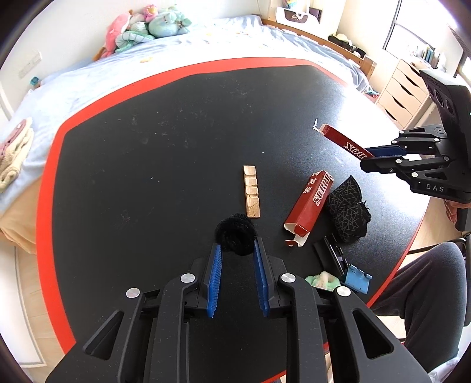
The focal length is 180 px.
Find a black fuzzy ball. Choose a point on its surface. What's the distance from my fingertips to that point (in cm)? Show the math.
Where the fingertips would meet: at (237, 246), depth ≈ 13.1 cm
Black fuzzy ball: at (235, 233), depth ≈ 11.6 cm
Forward = object depth - fingertip depth = 11.6 - 13.1 = -1.5 cm
Right of the fingertips ≈ -0.1 cm
Down from the fingertips ≈ -1.3 cm
Straight-line distance = √(forward² + right² + down²) = √((-1.5)² + (-0.1)² + (-1.3)²) = 2.0 cm
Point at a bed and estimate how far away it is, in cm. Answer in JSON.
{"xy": [147, 68], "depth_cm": 45.4}
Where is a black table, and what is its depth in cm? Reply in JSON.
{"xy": [147, 165], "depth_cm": 18.7}
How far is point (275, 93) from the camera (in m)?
0.273
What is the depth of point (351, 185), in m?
0.150
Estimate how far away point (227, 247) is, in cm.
11.4
